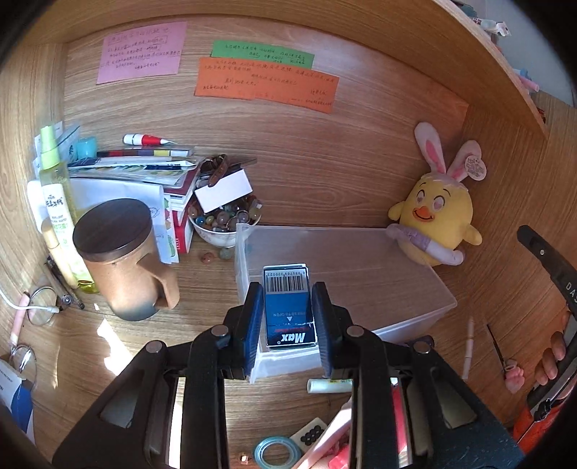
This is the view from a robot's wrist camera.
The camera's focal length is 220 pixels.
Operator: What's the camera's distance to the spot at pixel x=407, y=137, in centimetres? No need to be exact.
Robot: approx. 35cm
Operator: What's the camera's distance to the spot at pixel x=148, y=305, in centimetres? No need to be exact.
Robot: approx. 19cm
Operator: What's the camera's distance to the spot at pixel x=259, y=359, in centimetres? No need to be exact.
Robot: approx. 14cm
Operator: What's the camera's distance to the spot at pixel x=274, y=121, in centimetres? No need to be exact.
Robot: approx. 30cm
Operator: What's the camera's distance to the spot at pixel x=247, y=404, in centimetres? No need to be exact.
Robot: approx. 16cm
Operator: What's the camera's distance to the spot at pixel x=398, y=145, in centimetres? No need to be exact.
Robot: approx. 36cm
